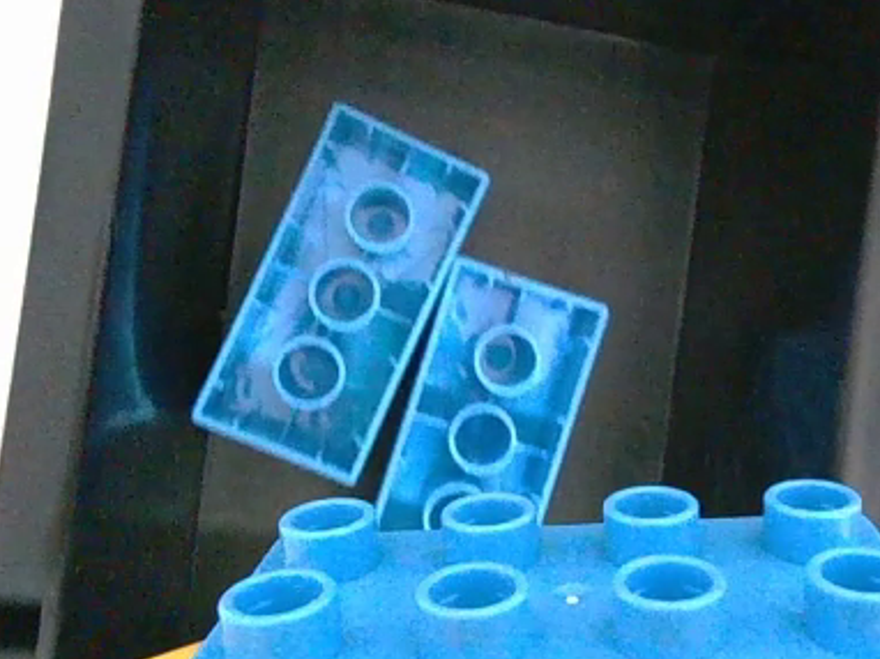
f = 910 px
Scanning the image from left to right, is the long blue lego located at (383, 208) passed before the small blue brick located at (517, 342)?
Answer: yes
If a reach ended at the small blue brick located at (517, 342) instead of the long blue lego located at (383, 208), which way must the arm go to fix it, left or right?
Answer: left
